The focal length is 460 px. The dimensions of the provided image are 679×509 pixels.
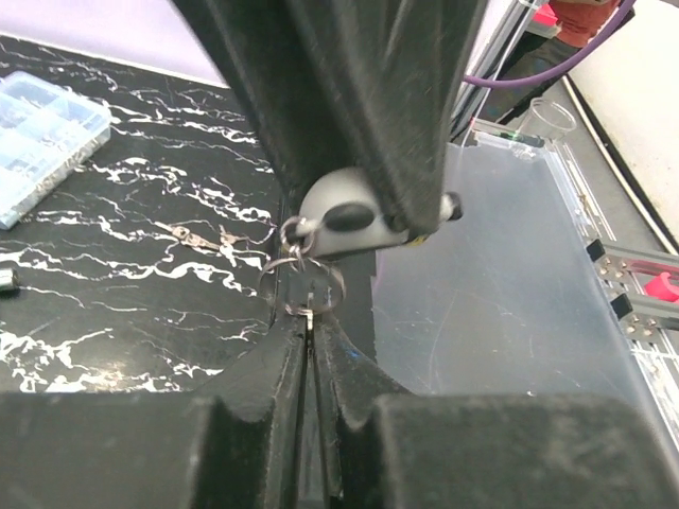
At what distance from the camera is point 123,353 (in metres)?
0.430

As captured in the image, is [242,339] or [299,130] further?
[242,339]

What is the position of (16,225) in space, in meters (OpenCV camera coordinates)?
(-0.351, -0.032, 0.477)

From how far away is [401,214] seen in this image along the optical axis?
0.337 feet

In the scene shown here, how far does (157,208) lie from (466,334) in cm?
41.3

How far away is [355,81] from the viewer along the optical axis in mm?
92

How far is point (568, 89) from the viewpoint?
10.464 feet

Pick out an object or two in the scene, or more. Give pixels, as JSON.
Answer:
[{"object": "small silver key", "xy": [307, 314]}]

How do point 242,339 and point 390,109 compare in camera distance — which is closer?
point 390,109

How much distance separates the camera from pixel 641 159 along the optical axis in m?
2.552

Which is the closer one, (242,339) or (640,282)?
(242,339)

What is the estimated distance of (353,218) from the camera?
10.2 cm

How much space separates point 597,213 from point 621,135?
7.428ft

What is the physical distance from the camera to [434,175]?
4.24 inches

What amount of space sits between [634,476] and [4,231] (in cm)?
57.9

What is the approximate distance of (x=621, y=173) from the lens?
8.735ft

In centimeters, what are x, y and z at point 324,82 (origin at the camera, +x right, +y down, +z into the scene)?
(-0.3, -3.5, 9.4)

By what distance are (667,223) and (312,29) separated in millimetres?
2799
